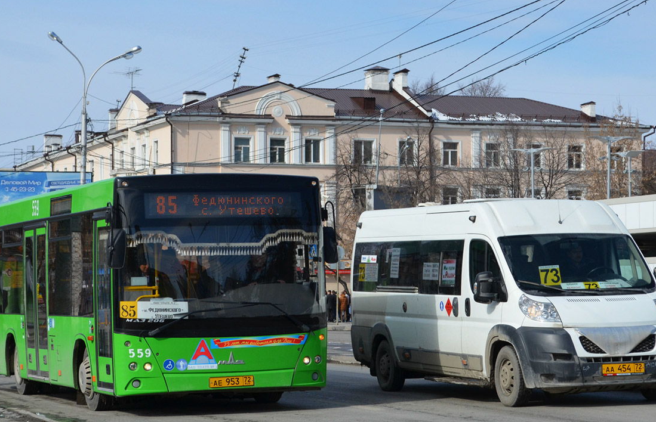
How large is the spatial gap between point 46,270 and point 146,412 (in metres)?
2.84

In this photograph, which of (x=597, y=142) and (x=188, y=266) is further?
(x=597, y=142)

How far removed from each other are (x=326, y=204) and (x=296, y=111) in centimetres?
4973

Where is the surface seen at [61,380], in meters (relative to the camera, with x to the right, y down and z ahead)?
(-3.54, 2.26, 13.70)

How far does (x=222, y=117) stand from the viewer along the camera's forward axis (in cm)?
6084

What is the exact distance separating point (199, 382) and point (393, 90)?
5878cm

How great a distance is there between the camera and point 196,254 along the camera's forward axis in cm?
1179

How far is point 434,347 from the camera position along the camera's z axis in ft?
45.8

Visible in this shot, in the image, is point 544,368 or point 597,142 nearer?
point 544,368

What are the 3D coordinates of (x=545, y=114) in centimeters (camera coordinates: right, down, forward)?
(1431, -635, 6789)

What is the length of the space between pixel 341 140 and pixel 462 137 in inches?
321

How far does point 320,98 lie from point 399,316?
48521 mm

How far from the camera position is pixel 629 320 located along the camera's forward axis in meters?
11.8

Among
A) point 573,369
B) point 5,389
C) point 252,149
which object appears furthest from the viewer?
point 252,149

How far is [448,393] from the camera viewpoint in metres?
14.7

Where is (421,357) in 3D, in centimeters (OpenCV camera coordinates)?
(129, 203, 1427)

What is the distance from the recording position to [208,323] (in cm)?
1178

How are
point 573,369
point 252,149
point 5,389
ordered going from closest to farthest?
point 573,369 → point 5,389 → point 252,149

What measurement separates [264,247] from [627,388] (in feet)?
14.6

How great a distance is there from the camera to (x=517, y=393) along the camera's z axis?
39.3ft

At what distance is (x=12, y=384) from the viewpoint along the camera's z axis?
59.1ft

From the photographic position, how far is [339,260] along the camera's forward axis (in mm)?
13245
